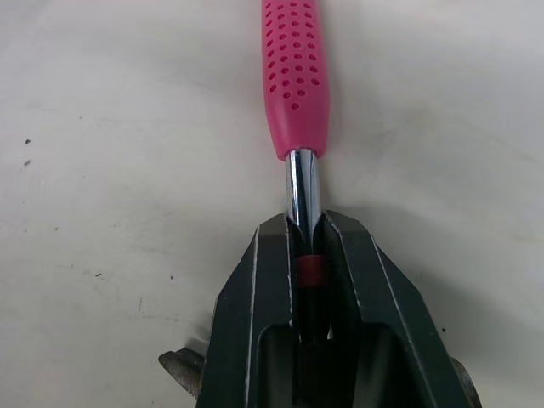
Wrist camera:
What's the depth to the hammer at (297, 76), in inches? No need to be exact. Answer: Close to 4 inches.
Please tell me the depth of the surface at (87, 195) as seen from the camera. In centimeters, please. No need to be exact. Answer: Estimated at 11 centimeters.
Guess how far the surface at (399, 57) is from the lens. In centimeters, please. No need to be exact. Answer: I'd estimate 12 centimeters.
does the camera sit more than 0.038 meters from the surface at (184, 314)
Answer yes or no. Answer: Yes.
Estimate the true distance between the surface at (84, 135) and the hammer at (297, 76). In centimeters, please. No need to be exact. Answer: Estimated: 8 centimeters.
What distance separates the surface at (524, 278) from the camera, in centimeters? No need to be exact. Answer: 9 centimeters.
